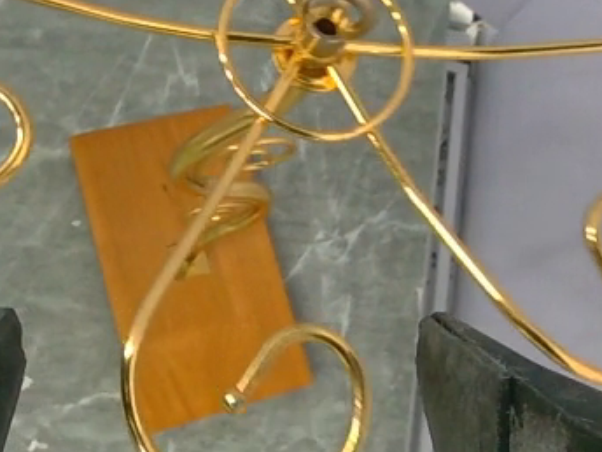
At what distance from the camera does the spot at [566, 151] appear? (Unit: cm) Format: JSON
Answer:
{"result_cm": 47.6}
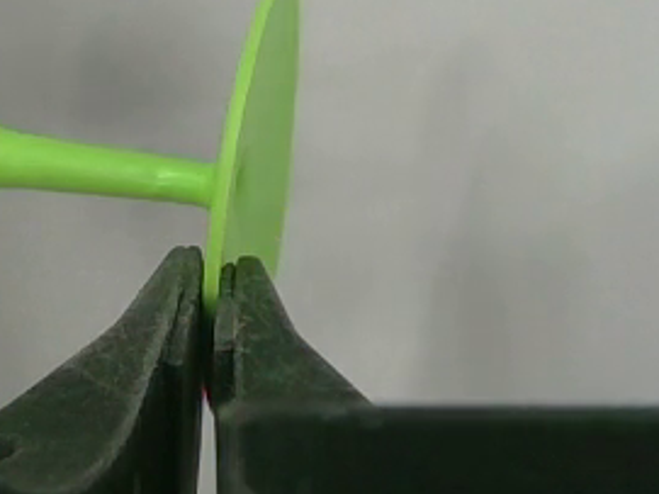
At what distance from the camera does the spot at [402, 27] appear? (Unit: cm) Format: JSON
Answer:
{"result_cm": 27.3}
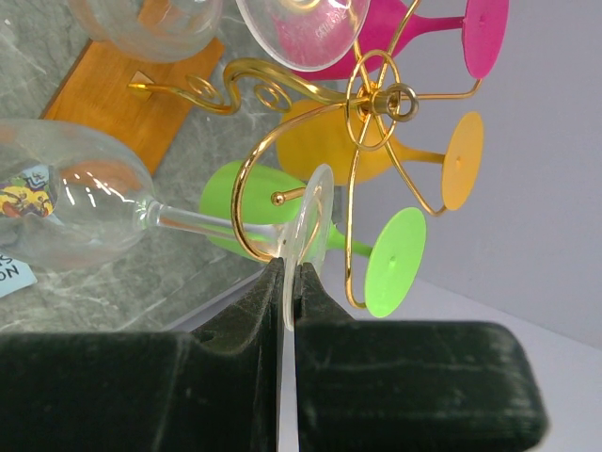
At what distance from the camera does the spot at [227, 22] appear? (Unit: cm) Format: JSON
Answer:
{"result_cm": 47.5}
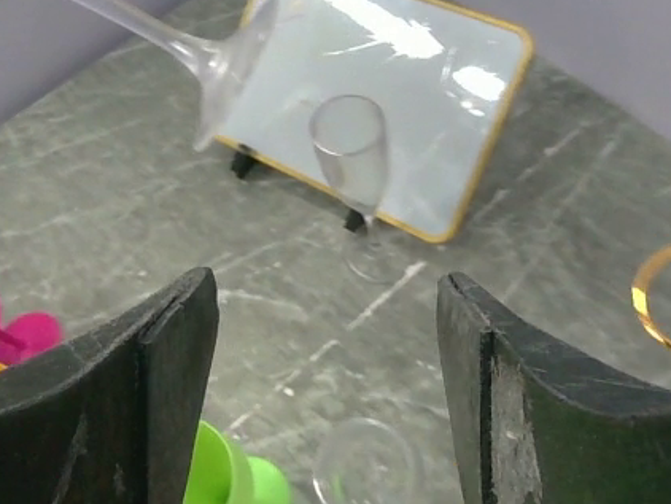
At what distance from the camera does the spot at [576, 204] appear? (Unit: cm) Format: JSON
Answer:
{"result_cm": 61.0}
